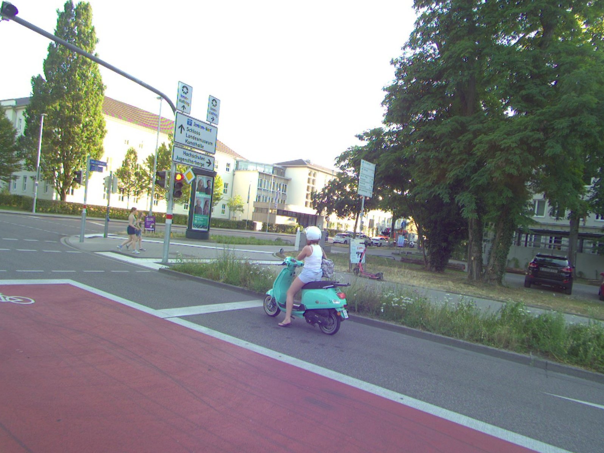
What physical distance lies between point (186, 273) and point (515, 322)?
8.16 metres

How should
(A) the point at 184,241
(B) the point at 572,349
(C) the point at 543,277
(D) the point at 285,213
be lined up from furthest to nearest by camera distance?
(D) the point at 285,213
(A) the point at 184,241
(C) the point at 543,277
(B) the point at 572,349

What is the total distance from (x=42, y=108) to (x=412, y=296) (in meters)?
42.3

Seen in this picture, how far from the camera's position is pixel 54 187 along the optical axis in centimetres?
3977

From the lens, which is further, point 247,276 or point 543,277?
point 543,277

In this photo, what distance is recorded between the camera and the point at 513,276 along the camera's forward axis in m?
24.3

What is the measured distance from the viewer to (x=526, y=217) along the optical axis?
13.6 meters

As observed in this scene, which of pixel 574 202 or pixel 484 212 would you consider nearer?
pixel 574 202

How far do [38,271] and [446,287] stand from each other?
1135 centimetres

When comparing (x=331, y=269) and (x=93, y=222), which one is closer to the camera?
(x=331, y=269)

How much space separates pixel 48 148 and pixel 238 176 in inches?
1615

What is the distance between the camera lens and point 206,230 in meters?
24.5

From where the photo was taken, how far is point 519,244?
32.3m

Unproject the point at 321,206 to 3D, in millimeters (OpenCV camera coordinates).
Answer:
(1996, -1971, 38013)

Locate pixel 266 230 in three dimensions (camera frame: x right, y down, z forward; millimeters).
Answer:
(-5640, 656, 59252)

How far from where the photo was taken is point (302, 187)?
78718 millimetres

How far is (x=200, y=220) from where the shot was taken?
24.1 m

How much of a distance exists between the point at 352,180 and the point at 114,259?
29.0 metres

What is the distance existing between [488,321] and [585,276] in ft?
94.6

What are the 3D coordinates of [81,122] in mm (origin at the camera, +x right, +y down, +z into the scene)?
(-21901, -9913, 37371)

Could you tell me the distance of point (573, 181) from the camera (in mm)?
12486

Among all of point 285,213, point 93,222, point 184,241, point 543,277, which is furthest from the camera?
point 285,213

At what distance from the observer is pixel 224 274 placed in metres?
9.96
